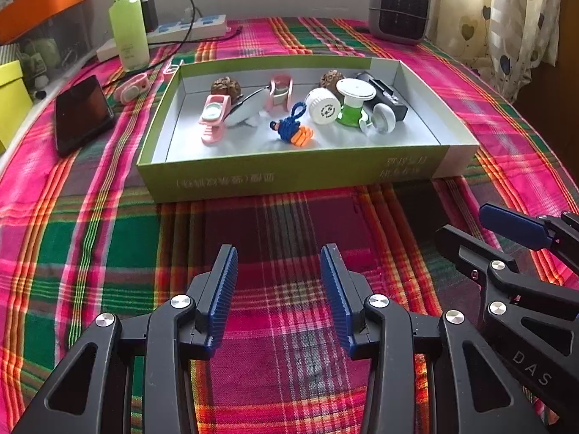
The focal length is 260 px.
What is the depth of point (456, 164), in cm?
16.8
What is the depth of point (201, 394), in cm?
9.1
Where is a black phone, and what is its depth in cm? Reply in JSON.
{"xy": [81, 111], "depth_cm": 23.1}
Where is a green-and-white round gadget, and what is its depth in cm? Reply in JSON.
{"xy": [352, 101], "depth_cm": 20.1}
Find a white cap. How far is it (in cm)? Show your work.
Position in the image: (322, 106)
Edges: (308, 113), (337, 98)
Apparent span = √((337 − 308)² + (113 − 98)²) = 33 px
True span ≈ 2.7 cm
Distance from the camera = focal length × true span ÷ apparent span = 260 × 2.7 ÷ 33 = 21.3 cm
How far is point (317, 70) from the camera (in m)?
0.25
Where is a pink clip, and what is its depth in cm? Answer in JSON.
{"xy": [132, 88], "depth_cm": 24.7}
